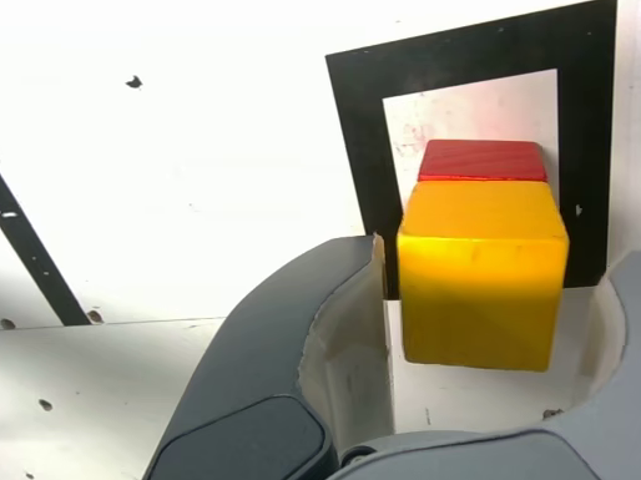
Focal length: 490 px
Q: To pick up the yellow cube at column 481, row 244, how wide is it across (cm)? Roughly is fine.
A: about 4 cm
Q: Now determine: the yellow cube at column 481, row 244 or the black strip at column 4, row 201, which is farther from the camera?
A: the black strip
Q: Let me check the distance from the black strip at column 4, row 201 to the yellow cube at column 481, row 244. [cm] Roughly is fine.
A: about 24 cm
